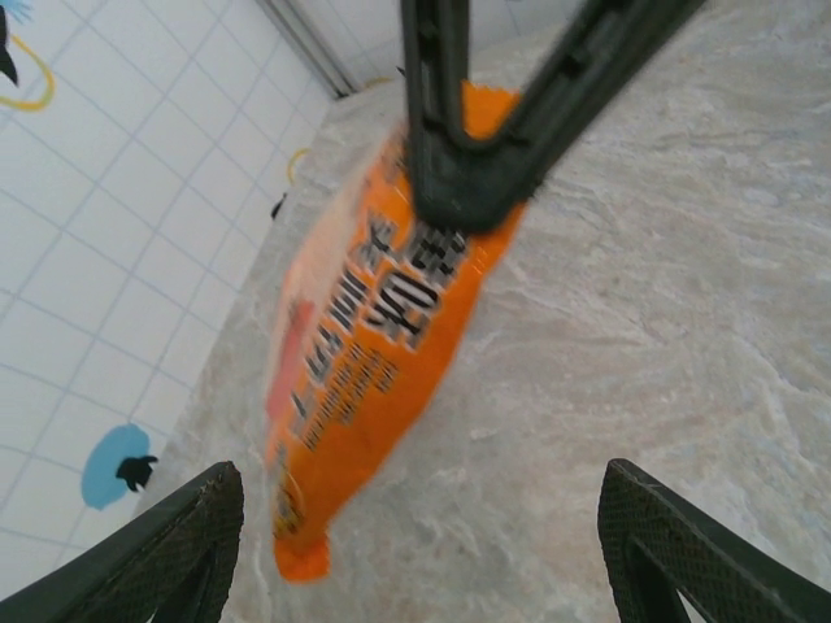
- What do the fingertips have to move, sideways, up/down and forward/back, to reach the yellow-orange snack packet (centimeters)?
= 1 left, 4 up and 1 forward
